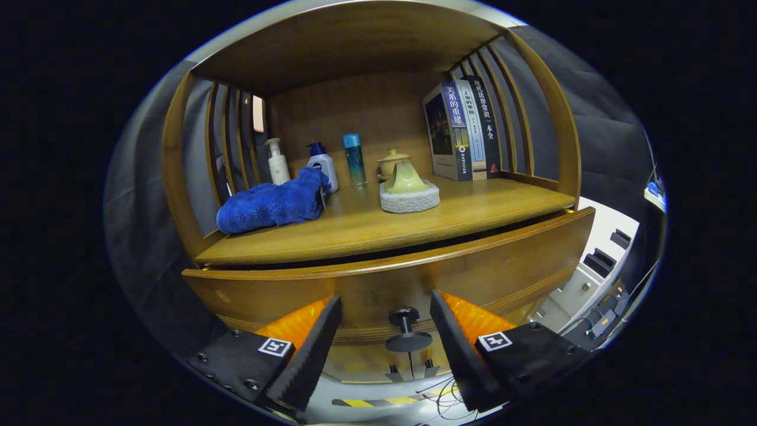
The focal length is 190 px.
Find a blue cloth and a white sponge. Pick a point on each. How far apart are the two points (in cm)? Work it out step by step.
Blue cloth: pixel (274, 205), depth ≈ 22.3 cm
White sponge: pixel (414, 202), depth ≈ 22.4 cm
Gap in the image plane ≈ 17.8 cm
Depth gap = 22.4 - 22.3 = 0.1 cm
Straight-line distance = √(gap in the image plane² + depth gap²) = √(17.8² + 0.1²) = 17.8 cm
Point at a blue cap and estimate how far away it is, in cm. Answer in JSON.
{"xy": [350, 139], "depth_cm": 38.9}
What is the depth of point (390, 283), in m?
0.133
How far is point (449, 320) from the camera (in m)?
0.095
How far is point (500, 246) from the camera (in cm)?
13.1
